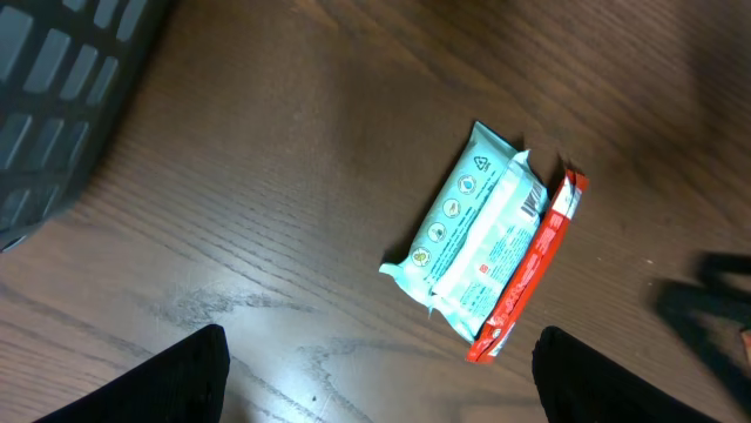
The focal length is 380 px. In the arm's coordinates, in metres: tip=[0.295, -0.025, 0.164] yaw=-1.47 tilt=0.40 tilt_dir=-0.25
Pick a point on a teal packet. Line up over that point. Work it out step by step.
Teal packet: pixel (471, 244)
Where the gripper would land: (340, 239)
Gap right in the image ≈ 0.085 m
Gap up in the image ≈ 0.000 m
Image right, in the arm's axes = (cos(yaw), sin(yaw)) = (cos(-1.47), sin(-1.47)) = (0.101, -0.995)
Image up, in the arm's axes = (-sin(yaw), cos(yaw)) = (0.995, 0.101)
Move = gap right * image right + gap up * image up = 0.085 * (0.101, -0.995) + 0.000 * (0.995, 0.101) = (0.009, -0.085) m
Target = tip + move = (0.295, -0.025) + (0.009, -0.085) = (0.304, -0.110) m
Distance to move = sqrt(0.009^2 + (-0.085)^2) = 0.085 m
Lined up to begin with (within 0.02 m)? 0.085 >= 0.02, so no
